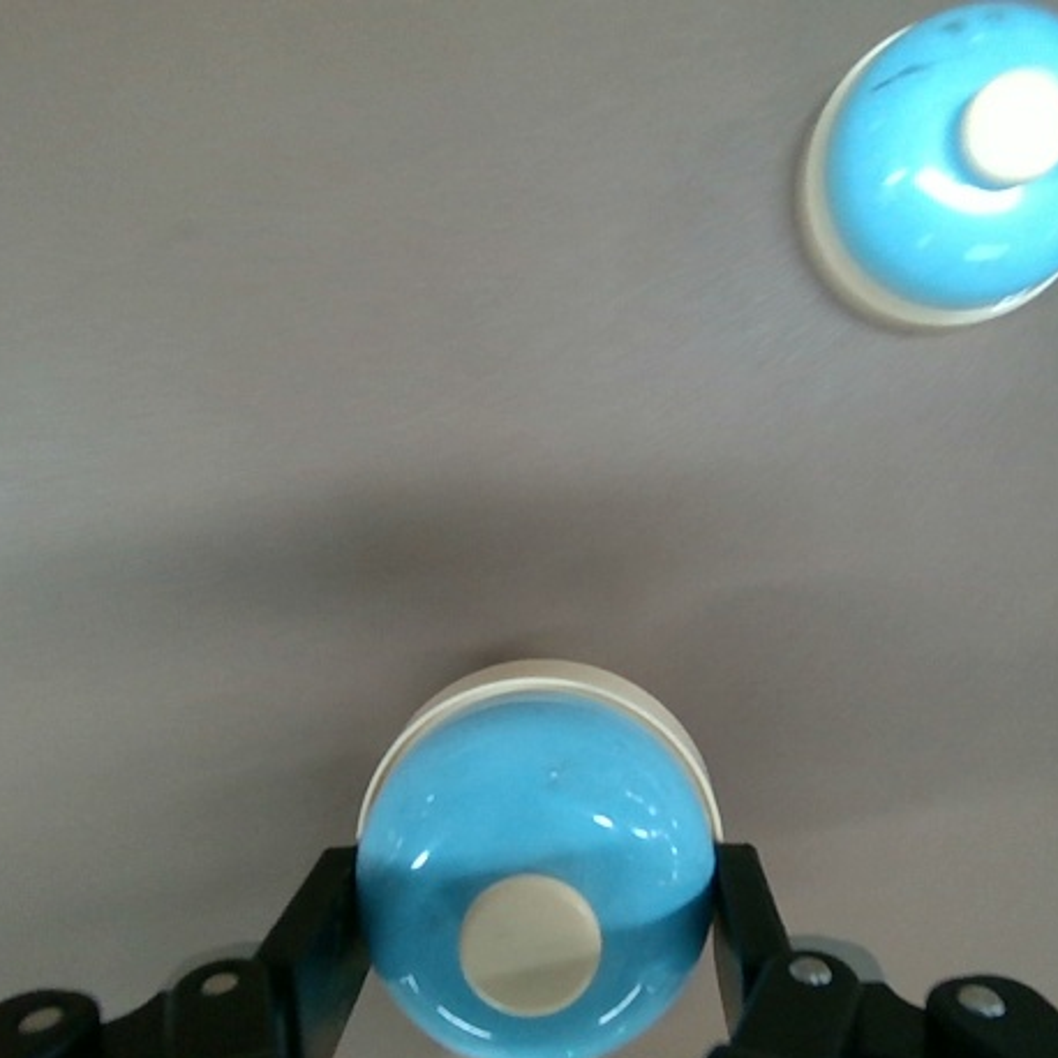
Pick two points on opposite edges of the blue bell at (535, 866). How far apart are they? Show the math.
Real size ~ 5.4 cm
Endpoints: (359, 866), (712, 866)
Apparent size = 712 - 359 = 353 px
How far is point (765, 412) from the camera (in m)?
0.213
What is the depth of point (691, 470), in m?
0.216
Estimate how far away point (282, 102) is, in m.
0.207
